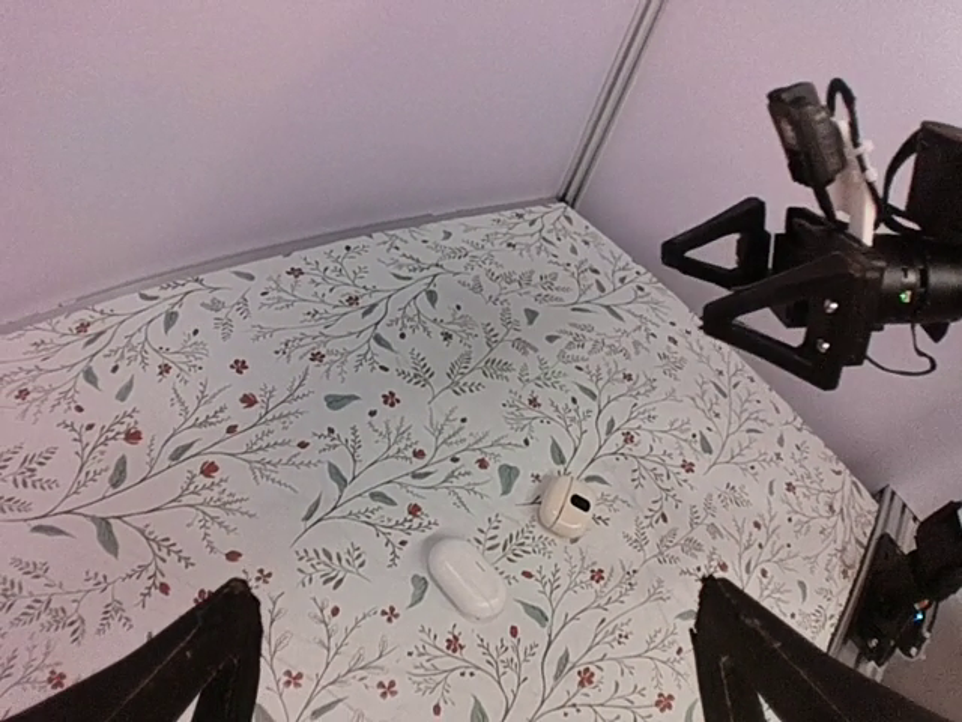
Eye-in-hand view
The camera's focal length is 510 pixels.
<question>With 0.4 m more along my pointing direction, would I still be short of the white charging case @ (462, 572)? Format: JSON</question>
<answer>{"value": false}</answer>
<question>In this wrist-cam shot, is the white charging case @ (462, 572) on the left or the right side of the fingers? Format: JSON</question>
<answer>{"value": "left"}</answer>
